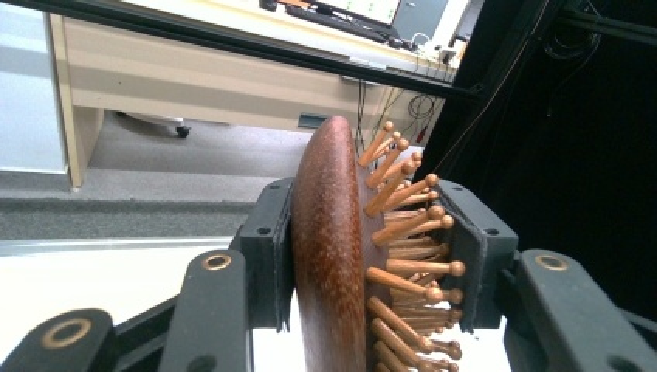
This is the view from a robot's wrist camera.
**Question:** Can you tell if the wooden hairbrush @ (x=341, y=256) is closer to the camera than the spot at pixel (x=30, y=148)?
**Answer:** Yes

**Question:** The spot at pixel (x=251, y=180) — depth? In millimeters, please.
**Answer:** 1605 millimeters

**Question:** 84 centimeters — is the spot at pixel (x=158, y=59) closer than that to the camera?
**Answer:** No

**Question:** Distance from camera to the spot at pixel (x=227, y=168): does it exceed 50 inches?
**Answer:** Yes

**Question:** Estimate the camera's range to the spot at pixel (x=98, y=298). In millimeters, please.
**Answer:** 293 millimeters

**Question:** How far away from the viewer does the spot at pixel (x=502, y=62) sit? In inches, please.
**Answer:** 46.0 inches

